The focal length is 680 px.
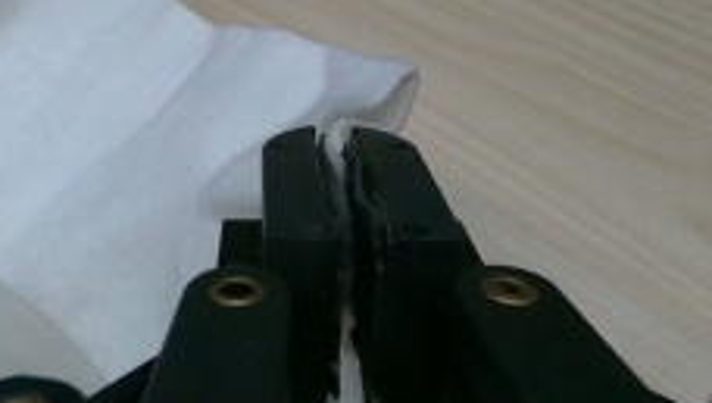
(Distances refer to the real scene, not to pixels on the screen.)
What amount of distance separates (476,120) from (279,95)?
103 mm

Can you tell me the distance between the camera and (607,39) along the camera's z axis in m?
0.23

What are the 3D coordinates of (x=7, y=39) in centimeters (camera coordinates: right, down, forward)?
(-9.0, -4.2, 16.3)

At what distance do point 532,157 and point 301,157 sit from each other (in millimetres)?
135

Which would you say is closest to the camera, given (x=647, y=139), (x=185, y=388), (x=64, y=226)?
(x=185, y=388)

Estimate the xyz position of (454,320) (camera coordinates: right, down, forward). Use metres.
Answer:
(0.010, 0.012, 0.073)

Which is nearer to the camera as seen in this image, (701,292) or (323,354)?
(323,354)

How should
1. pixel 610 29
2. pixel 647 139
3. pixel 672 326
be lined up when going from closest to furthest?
1. pixel 672 326
2. pixel 647 139
3. pixel 610 29

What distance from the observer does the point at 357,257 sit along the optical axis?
0.09 metres

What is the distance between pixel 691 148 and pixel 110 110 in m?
0.17

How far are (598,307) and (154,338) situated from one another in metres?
0.12

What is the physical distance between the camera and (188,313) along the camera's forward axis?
0.214 feet

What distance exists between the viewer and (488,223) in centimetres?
20.1

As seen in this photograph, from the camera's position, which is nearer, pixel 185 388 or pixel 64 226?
pixel 185 388

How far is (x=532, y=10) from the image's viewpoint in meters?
0.24

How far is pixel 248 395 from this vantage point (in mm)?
57

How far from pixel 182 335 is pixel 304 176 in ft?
0.10

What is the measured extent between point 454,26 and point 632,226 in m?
0.09

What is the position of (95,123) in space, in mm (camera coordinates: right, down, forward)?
(-63, -19, 158)

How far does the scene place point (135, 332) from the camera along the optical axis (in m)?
0.12

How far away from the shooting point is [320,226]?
7.8cm

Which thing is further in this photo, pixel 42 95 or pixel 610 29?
pixel 610 29

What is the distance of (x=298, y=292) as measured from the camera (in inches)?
3.06
